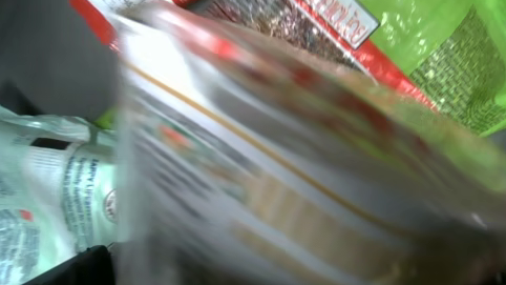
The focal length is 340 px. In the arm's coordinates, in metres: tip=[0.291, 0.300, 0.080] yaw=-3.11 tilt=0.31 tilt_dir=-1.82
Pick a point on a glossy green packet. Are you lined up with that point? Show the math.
Glossy green packet: at (472, 19)
Going straight down, the gripper lands at: (282, 263)
Offset right in the image ≈ 0.069 m
Offset up in the image ≈ 0.074 m
Image right, in the arm's axes = (cos(yaw), sin(yaw)) = (cos(-3.11), sin(-3.11)) = (-1.000, -0.032)
Image up, in the arm's axes = (-sin(yaw), cos(yaw)) = (0.032, -1.000)
Move = offset right × image right + offset up × image up = 0.069 × (-1.000, -0.032) + 0.074 × (0.032, -1.000) = (-0.067, -0.076) m
Target = tip + move = (0.291, 0.300) + (-0.067, -0.076) = (0.224, 0.224) m
Length of the move = √((-0.067)² + (-0.076)²) = 0.101 m
Lined up (within 0.02 m)? 0.101 ≥ 0.02, so no
